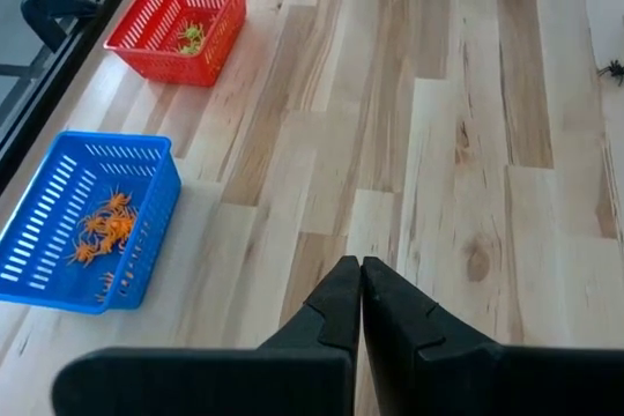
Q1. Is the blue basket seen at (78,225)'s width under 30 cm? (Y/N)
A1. Y.

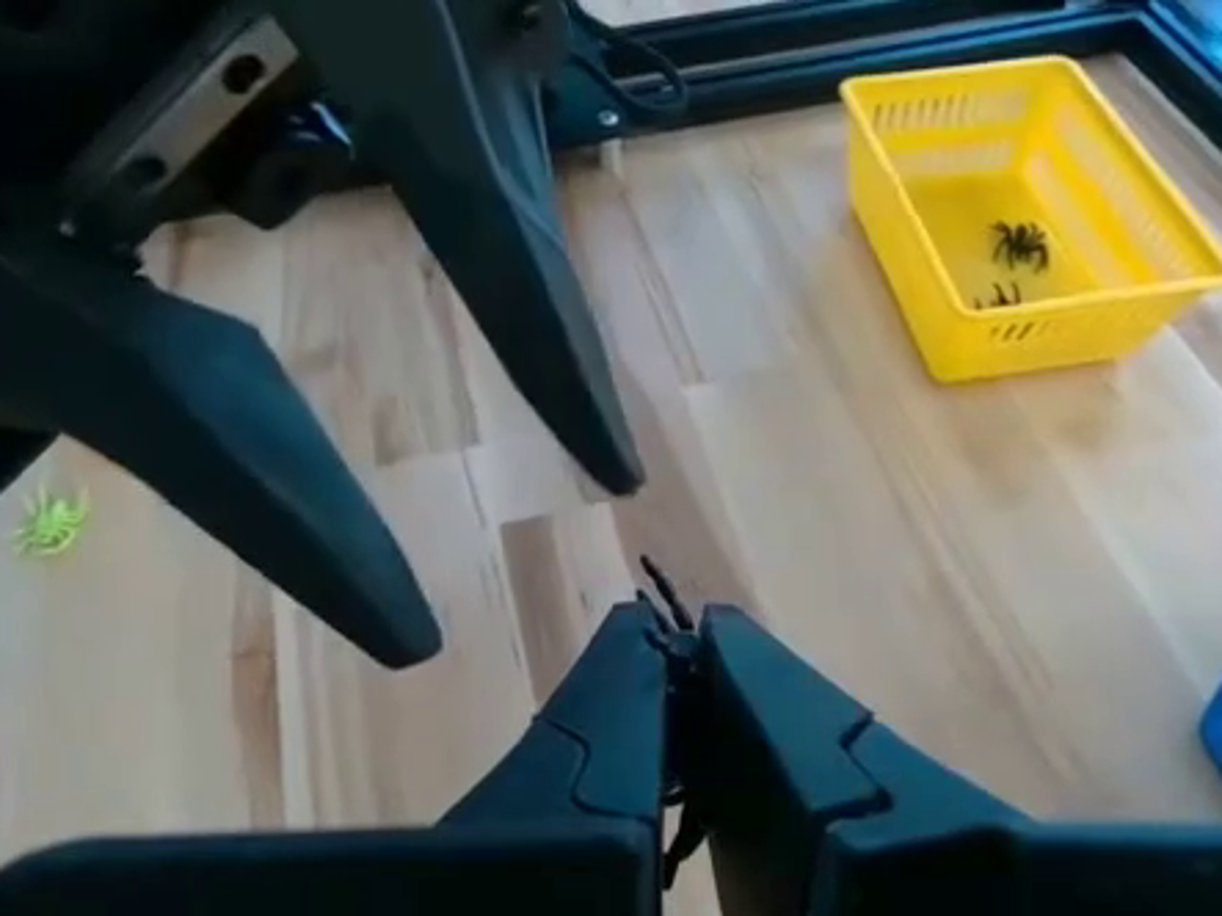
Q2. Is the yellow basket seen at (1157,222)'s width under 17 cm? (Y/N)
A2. Y.

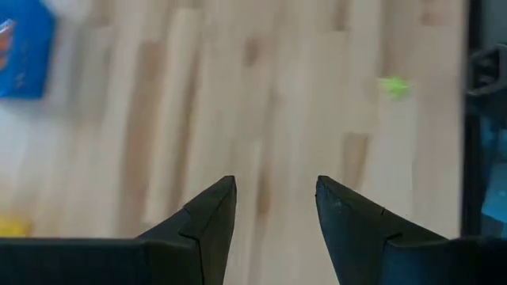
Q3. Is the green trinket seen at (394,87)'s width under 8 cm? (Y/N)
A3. Y.

